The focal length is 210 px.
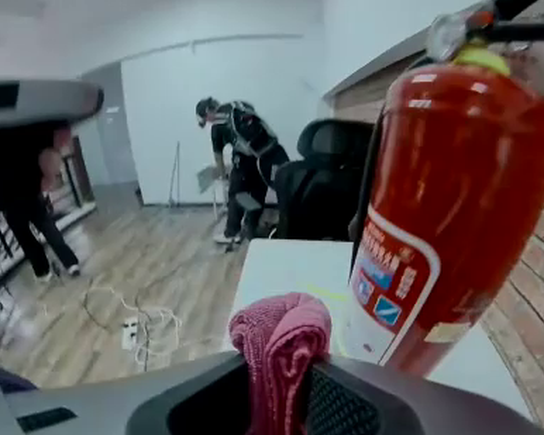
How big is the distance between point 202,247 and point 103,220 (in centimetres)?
190.3

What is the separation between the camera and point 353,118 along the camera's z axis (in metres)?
1.570

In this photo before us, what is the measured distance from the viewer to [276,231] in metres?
0.981

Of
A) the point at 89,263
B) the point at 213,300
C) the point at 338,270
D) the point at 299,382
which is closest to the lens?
the point at 299,382

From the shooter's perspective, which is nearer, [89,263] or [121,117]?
[89,263]

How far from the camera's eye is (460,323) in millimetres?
111

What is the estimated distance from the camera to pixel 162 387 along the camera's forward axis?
54 mm

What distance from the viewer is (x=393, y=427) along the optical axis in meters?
0.036

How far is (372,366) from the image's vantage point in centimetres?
7.3

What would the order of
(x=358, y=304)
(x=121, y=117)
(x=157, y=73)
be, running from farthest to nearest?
(x=121, y=117) > (x=157, y=73) > (x=358, y=304)

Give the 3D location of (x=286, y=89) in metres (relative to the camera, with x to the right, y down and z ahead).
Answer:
(0.160, -1.484, 2.323)

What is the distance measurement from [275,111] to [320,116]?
524mm

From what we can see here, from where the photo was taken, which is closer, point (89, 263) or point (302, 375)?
point (302, 375)

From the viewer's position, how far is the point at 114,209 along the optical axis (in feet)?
10.105

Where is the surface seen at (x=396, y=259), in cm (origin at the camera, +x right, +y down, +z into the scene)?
(9.0, 2.9, 13.9)

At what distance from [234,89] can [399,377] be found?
2.828 meters

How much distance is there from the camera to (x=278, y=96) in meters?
2.364

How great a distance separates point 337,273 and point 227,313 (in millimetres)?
1031

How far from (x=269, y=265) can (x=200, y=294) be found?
1127mm

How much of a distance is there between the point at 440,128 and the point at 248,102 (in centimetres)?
269.0

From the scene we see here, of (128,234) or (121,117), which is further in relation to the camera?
(121,117)

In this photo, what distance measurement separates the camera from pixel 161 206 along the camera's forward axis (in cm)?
305.5

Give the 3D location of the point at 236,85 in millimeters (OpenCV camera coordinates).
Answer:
(-420, -1556, 2339)
